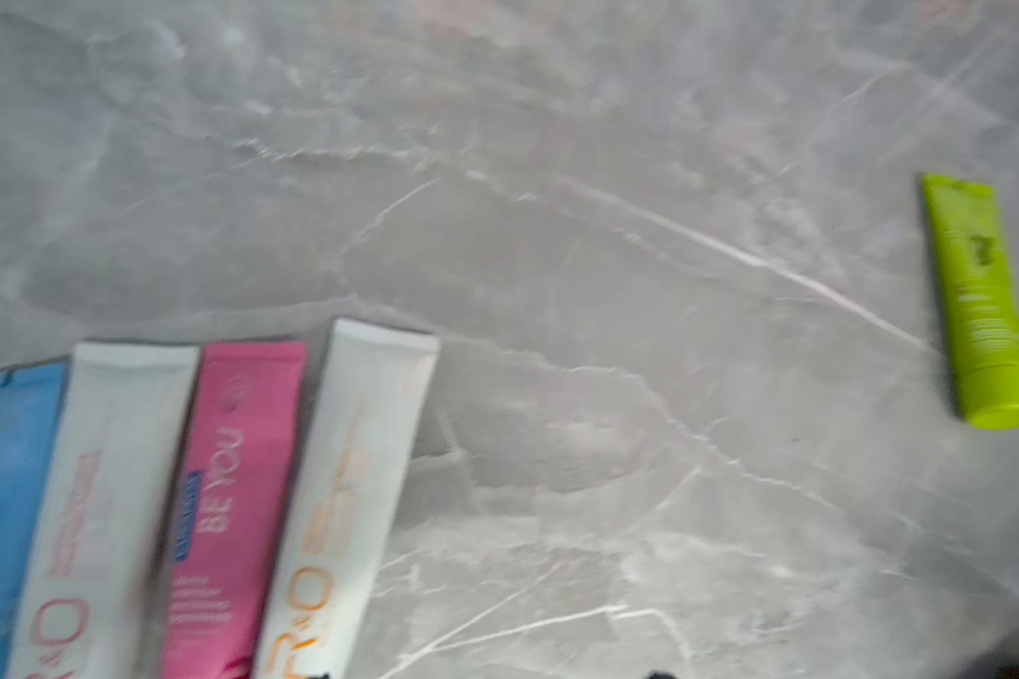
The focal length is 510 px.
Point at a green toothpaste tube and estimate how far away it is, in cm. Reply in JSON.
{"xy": [993, 369], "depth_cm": 25.6}
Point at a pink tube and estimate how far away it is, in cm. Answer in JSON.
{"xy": [245, 404], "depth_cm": 20.9}
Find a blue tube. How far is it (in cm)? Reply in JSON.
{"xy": [1, 414], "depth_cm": 19.4}
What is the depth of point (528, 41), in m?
0.292
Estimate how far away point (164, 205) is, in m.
0.237
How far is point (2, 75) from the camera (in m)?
0.243
